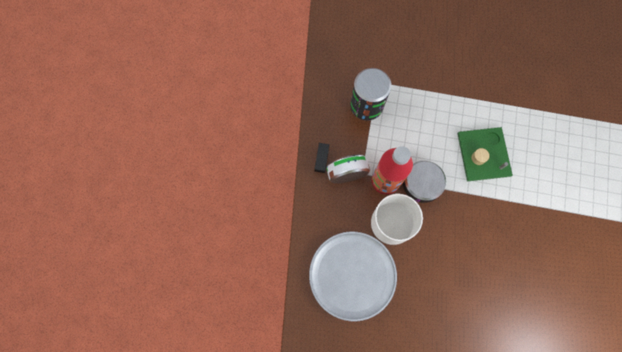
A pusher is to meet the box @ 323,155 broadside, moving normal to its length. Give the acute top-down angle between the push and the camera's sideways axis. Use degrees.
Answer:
9
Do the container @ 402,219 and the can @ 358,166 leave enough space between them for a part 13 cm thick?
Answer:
no
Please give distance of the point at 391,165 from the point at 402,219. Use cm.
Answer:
18
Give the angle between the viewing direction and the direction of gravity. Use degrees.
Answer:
15
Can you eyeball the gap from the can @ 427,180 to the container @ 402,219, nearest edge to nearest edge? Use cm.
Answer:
2
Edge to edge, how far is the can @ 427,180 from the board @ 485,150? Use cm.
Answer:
5
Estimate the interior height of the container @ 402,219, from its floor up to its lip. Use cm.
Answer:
7
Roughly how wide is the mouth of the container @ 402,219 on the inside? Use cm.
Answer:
9
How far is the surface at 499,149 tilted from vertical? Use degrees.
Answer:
90
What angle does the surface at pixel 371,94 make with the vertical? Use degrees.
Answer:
90
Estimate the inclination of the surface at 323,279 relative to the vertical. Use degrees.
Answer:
90
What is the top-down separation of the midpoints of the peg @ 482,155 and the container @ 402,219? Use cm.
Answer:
23
